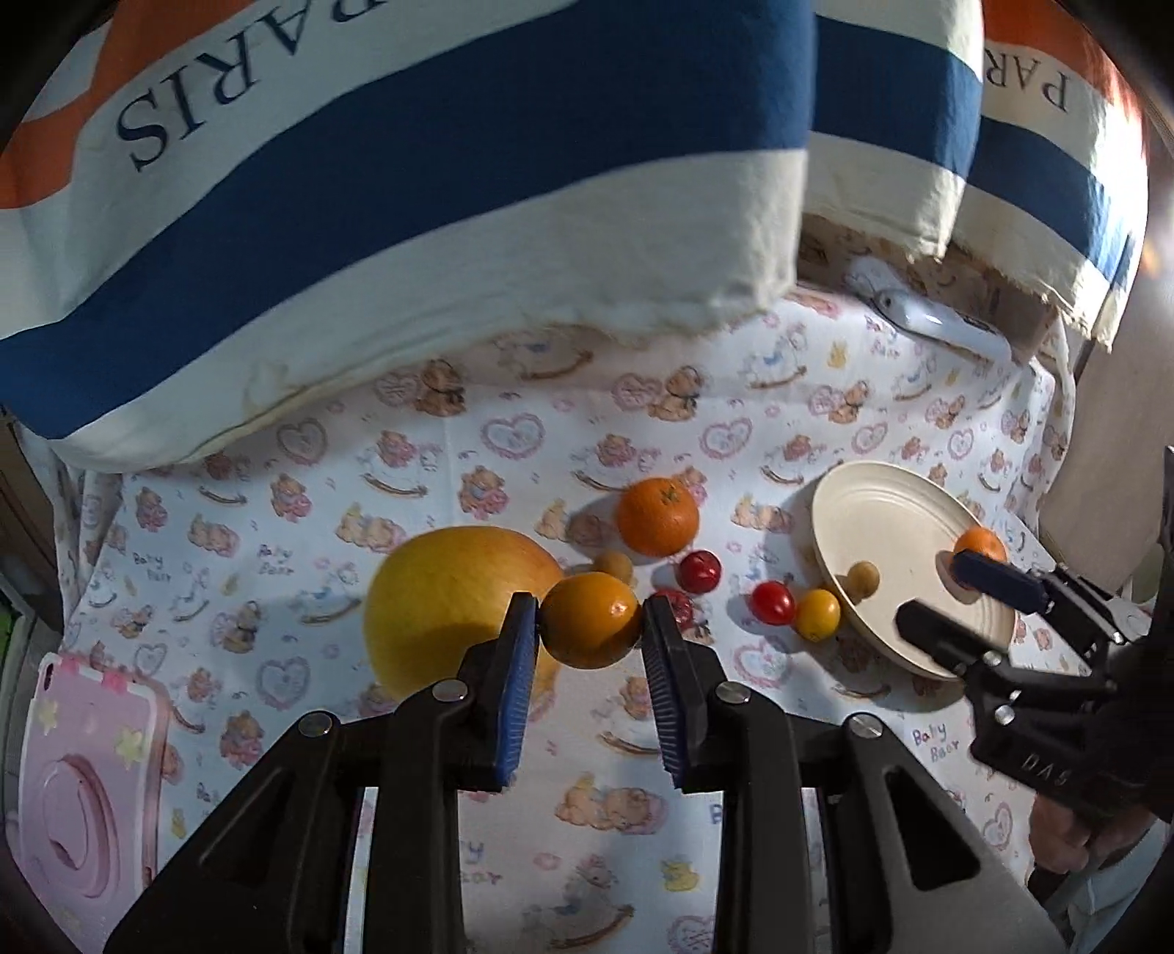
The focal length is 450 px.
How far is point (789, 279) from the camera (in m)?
0.12
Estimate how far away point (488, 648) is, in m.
0.10
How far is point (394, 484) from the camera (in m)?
0.26
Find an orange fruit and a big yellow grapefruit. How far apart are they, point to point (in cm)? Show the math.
Orange fruit: pixel (658, 518), depth ≈ 25.3 cm
Big yellow grapefruit: pixel (438, 597), depth ≈ 14.8 cm
Gap in the image plane ≈ 9.5 cm
Depth gap = 25.3 − 14.8 = 10.5 cm
Straight-line distance = √(gap in the image plane² + depth gap²) = √(9.5² + 10.5²) = 14.2 cm
